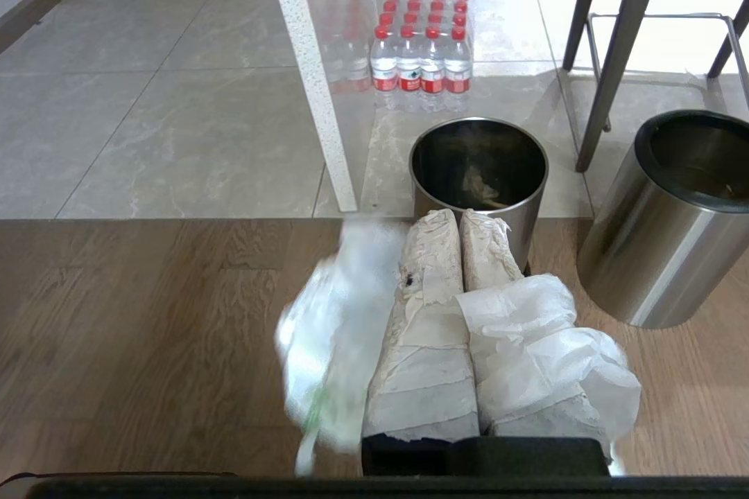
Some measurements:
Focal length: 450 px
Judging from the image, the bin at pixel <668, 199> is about 36.7 cm long.
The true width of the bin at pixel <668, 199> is 21.6 cm.
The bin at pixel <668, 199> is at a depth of 60.3 cm.
